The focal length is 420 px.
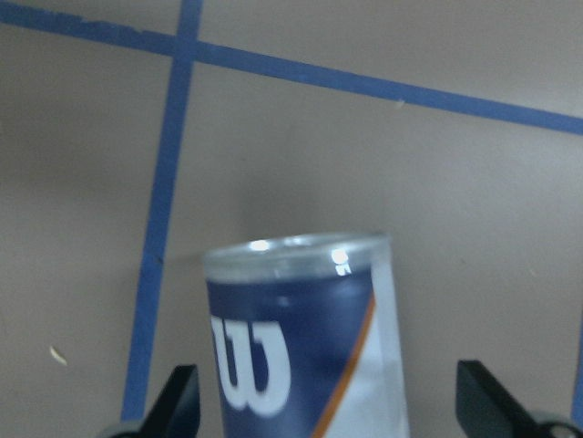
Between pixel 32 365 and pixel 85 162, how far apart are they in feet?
0.308

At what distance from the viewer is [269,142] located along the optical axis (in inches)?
8.18

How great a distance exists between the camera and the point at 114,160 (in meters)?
0.195

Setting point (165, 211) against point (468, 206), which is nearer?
point (165, 211)

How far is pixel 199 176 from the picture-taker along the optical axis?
20.2cm

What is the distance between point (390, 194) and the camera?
219 mm

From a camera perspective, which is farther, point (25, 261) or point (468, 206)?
point (468, 206)

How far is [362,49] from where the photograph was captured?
0.710ft

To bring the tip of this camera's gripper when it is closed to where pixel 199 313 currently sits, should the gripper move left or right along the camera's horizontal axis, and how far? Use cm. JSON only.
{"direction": "left", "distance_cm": 5.7}

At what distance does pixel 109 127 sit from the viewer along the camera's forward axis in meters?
0.194

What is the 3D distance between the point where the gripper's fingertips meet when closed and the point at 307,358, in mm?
21

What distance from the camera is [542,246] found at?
0.235m

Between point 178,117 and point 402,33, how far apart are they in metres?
0.123

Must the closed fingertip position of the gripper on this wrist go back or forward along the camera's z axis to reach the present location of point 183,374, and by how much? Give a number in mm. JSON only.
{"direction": "back", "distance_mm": 23}

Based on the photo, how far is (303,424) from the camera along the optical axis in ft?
0.592

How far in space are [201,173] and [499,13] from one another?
0.183m

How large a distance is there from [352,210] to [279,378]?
0.289 ft

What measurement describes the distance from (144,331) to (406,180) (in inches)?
5.89

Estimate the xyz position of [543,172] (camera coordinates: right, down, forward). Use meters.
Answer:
(0.140, -0.027, 0.235)

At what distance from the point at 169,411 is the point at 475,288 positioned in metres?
0.173

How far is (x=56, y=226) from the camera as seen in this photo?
19.0cm

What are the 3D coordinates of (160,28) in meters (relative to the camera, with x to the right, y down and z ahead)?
(-0.062, -0.090, 0.198)

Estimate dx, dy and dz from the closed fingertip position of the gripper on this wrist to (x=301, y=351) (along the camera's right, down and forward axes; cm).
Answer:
(-0.8, -0.2, 2.0)

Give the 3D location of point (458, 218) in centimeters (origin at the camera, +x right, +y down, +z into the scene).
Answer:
(8.9, -0.1, 22.6)

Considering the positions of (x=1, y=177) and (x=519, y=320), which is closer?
(x=1, y=177)
